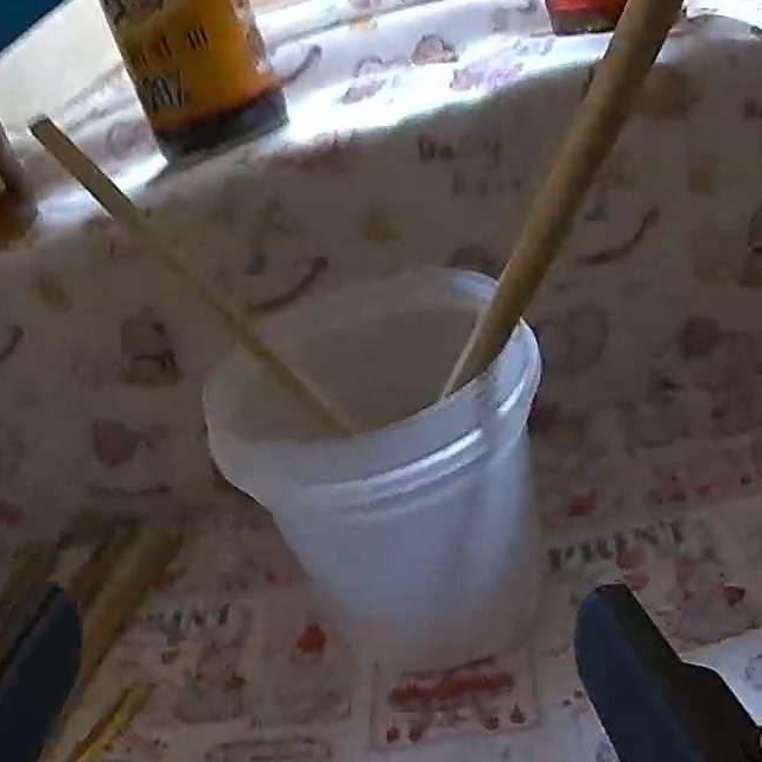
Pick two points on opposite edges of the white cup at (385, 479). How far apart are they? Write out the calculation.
Real span ≈ 13.1 cm
Endpoints: (357, 283), (414, 671)
Apparent span = √((414 - 357)² + (671 - 283)²) = 392 px
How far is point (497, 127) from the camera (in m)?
0.24
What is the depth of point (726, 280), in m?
0.27
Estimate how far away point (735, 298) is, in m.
0.28
